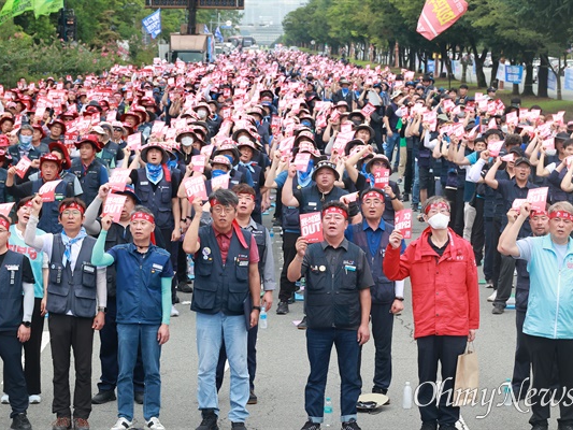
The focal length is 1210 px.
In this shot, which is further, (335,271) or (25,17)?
(25,17)

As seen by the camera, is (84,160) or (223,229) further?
(84,160)

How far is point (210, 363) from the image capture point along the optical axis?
8995mm

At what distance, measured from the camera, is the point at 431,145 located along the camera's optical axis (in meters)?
18.0

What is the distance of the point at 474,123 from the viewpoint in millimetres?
20750

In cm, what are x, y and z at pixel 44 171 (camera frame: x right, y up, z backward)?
(-248, 45, -1243)

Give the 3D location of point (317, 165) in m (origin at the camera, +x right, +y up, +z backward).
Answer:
(0.31, 0.50, -12.22)

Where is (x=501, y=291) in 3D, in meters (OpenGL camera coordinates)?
(2.41, -0.86, -13.62)

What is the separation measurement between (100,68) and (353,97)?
19.2 m

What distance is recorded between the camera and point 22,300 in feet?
30.0

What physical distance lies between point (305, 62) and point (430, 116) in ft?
194

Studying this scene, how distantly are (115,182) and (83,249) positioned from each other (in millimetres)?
1563

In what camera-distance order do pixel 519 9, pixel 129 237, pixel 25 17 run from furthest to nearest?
pixel 25 17, pixel 519 9, pixel 129 237

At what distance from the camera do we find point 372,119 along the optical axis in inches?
960

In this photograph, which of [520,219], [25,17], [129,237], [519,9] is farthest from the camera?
[25,17]

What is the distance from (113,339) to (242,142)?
16.3 ft

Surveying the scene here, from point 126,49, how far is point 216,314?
2338 inches

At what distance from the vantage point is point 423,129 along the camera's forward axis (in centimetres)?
1983

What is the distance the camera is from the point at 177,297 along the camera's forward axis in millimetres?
14309

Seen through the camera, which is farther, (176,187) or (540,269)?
(176,187)

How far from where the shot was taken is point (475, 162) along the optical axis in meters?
15.6

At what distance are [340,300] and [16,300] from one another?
95.5 inches

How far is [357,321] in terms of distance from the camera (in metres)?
8.88
